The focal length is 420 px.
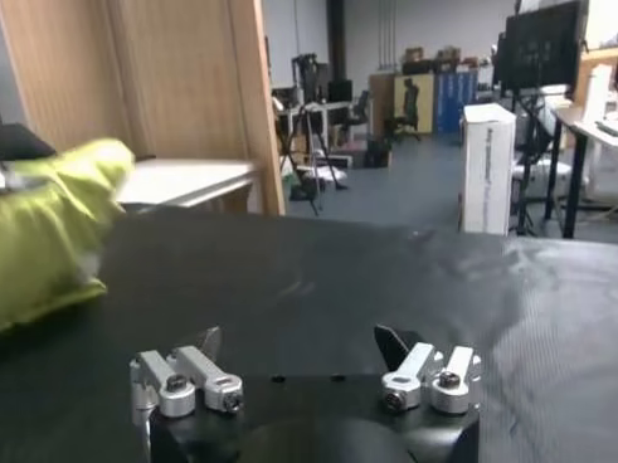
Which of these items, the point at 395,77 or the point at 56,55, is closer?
the point at 56,55

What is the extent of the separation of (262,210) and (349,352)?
1134mm

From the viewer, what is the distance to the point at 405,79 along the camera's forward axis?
643.3 cm

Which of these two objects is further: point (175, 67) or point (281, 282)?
point (175, 67)

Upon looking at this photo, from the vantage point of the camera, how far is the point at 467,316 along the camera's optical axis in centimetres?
39.3

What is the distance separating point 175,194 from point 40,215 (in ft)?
2.218

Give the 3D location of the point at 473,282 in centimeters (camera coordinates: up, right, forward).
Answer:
(-5.4, 17.5, 45.4)

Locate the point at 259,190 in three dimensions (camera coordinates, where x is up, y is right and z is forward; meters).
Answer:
(0.141, -0.171, 1.425)

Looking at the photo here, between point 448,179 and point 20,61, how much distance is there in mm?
3790

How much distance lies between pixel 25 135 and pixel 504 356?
1.593m

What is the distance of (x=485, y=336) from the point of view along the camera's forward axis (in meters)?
0.361

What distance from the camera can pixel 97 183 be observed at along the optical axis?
41.4cm

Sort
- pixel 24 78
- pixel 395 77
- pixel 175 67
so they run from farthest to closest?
pixel 395 77 → pixel 24 78 → pixel 175 67

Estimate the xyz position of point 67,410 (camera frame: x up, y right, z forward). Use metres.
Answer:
(-0.137, -0.184, 0.299)

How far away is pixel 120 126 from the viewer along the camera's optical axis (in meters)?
2.226

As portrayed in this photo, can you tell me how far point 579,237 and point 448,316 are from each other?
274.6cm

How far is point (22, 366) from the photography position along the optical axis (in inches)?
13.92

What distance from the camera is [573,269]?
47.0cm

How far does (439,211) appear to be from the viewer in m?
3.434

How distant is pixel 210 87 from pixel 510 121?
3.647 ft

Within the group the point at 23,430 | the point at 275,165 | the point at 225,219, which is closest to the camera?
the point at 23,430

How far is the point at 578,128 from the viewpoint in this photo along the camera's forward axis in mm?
1570

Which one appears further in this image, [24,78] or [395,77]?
[395,77]
